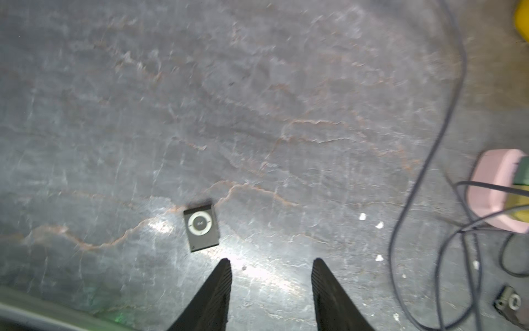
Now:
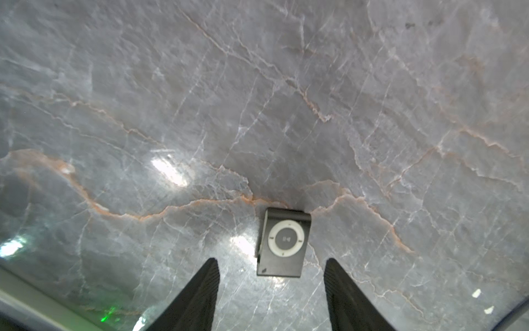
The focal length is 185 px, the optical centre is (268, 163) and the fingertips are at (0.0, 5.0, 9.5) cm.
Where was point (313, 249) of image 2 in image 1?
[227, 226]
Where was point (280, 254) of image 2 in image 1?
[199, 234]
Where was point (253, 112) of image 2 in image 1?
[159, 160]
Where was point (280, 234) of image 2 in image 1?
[194, 222]
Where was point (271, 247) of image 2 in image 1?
[191, 231]
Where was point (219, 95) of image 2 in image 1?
[136, 159]
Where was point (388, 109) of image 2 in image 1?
[239, 129]
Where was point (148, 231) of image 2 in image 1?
[118, 249]
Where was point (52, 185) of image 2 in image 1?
[57, 242]
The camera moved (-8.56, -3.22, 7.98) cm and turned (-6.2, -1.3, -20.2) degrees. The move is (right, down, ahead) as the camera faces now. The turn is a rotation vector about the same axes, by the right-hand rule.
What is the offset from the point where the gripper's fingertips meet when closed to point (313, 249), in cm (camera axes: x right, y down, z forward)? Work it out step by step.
In image 1: (227, 226)
Lens distortion: small
Corrected for the turn = (227, 226) rotated by (6.2, 1.3, 20.2) degrees = (217, 188)
Shift in x = 217 - 313 = -96 px
Pixels from centre = 217 - 268 = -51 px
Depth = (focal length * move right - pixels from centre * move ahead) / shift = (185 * (-8.56) - (-51) * 7.98) / (-96) = (-1583.6 - (-406.98)) / (-96) = -1176.62 / (-96) = 12.3 cm
Right of the camera ≈ 2.9 cm
Down from the camera ≈ 5.3 cm
Offset = (right, down, depth) - fingertips = (2.9, 5.3, 12.3) - (0.0, 5.0, 9.5) = (2.9, 0.3, 2.8) cm
Would closing now pinch that exact spot? no
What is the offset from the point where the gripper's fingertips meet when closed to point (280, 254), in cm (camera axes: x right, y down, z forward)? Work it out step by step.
In image 1: (199, 234)
Lens distortion: small
Corrected for the turn = (199, 234) rotated by (6.2, 1.3, 20.2) degrees = (189, 186)
Shift in x = 189 - 280 = -91 px
Pixels from centre = 189 - 268 = -79 px
Depth = (focal length * move right - pixels from centre * move ahead) / shift = (185 * (-8.56) - (-79) * 7.98) / (-91) = (-1583.6 - (-630.42)) / (-91) = -953.18 / (-91) = 10.5 cm
Right of the camera ≈ 0.6 cm
Down from the camera ≈ 4.8 cm
Offset = (right, down, depth) - fingertips = (0.6, 4.8, 10.5) - (0.0, 5.0, 9.5) = (0.6, -0.2, 1.0) cm
Would closing now pinch that exact spot? maybe
